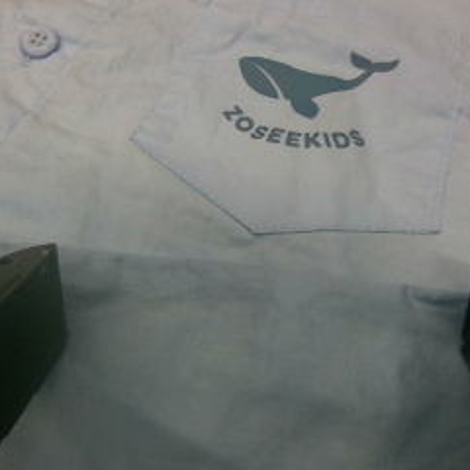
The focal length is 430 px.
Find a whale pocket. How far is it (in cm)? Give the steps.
Pixel: (298, 122)
Endpoints: (149, 113), (454, 128)
Span in pixels = √((454 − 149)² + (128 − 113)²) = 305 px
Real span ≈ 8.9 cm
Depth = focal length × real span / span in pixels = 430 × 8.9 / 305 = 12.5 cm
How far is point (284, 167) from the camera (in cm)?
11.6
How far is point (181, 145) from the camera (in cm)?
12.0
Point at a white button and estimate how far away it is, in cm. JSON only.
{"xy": [40, 40], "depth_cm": 14.0}
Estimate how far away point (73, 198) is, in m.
0.112
